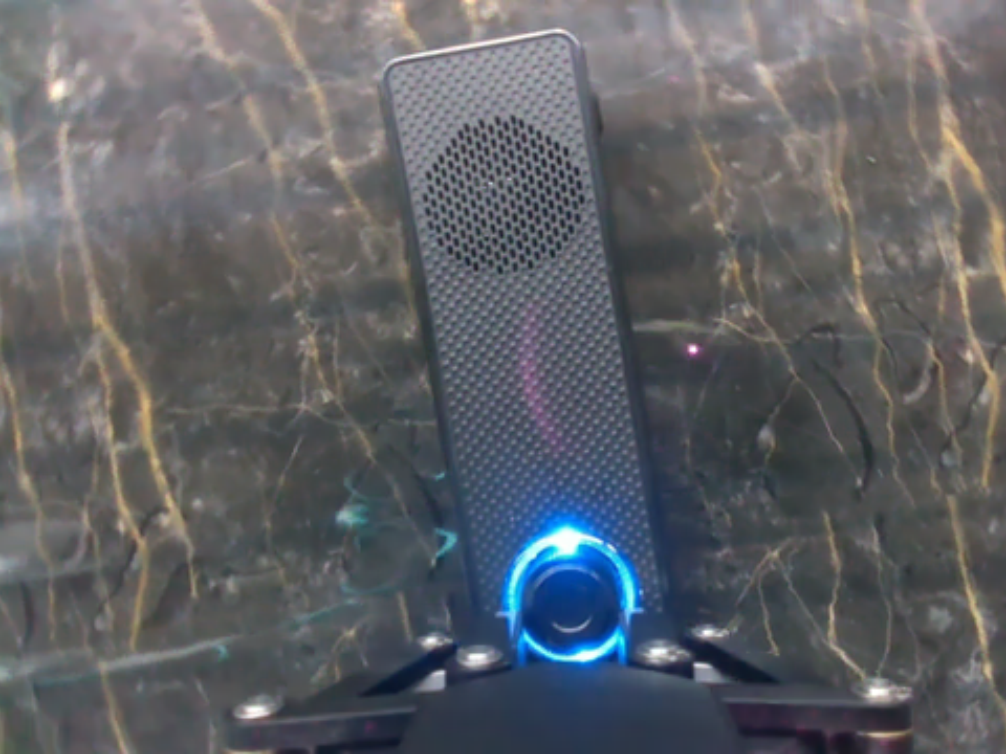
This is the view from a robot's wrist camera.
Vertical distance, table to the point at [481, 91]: 9.0 cm
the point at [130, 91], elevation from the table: 0.0 cm
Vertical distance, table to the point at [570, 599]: 9.0 cm
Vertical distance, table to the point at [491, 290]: 8.8 cm
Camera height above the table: 32.0 cm
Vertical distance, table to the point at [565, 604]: 8.9 cm
